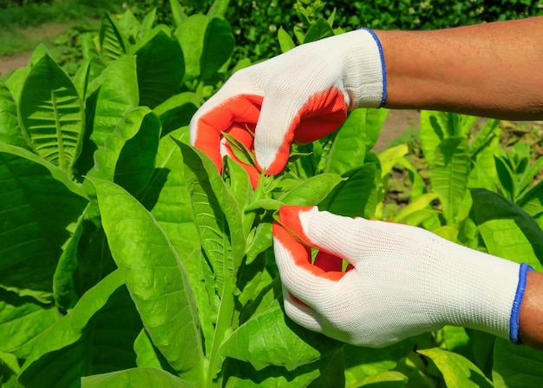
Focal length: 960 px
<question>Guess how far the white work glove seen at 389,280 is from the lens. A rough figure will do.</question>
<answer>82 centimeters.</answer>
<question>what is distance of pixel 300,241 to the camera
A rough figure will do.</question>
<answer>84 centimeters.</answer>
<question>Is the sunlit leaf seen at 52,114 more in the foreground than the large green tobacco leaf seen at 216,241? Answer yes or no.</question>
<answer>No.</answer>
